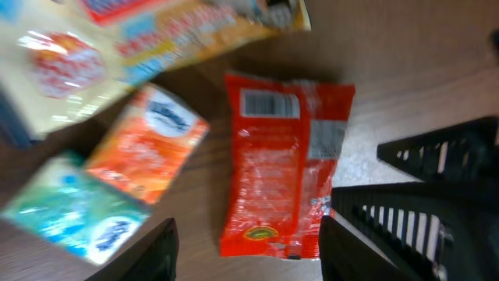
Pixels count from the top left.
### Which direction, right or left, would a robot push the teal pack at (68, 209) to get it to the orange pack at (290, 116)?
right

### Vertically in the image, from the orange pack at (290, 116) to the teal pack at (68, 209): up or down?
down

